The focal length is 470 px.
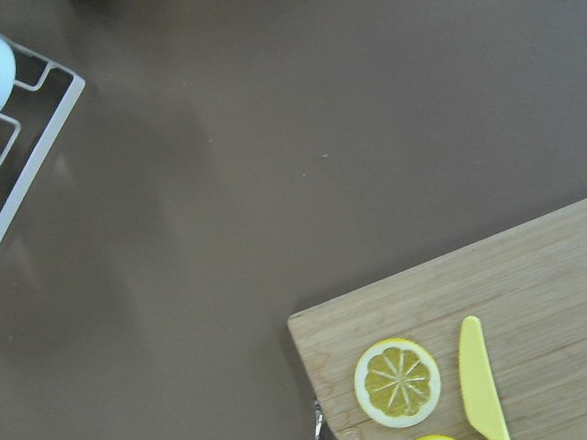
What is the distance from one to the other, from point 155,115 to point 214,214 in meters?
0.095

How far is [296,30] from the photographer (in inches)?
14.70

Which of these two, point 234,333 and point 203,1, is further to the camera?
point 203,1

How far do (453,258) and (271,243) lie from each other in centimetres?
13.2

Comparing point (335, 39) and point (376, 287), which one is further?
point (335, 39)

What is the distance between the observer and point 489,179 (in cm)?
34.3

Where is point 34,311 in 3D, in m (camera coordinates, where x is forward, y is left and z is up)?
(0.369, 0.203, -0.072)

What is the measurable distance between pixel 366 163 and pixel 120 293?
214 millimetres

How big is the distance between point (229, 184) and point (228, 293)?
0.274ft

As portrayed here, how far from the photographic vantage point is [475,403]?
12.07 inches

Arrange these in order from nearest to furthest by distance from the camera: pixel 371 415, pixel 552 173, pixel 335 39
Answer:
pixel 371 415 → pixel 552 173 → pixel 335 39

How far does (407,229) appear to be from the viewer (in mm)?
346

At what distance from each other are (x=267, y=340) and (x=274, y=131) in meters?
0.160

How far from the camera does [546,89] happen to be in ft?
1.138

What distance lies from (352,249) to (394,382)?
98 mm

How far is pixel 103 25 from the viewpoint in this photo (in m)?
0.392

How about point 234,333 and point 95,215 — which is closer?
point 234,333

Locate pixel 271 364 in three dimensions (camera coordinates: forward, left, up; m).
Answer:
(0.344, 0.016, -0.107)

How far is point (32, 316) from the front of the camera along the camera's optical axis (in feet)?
1.208

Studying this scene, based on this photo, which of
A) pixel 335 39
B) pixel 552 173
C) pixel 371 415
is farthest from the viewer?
pixel 335 39

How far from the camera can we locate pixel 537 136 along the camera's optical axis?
343mm

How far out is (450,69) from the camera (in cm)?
35.6

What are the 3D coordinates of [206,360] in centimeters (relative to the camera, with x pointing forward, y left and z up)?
(35.0, 6.5, -10.5)
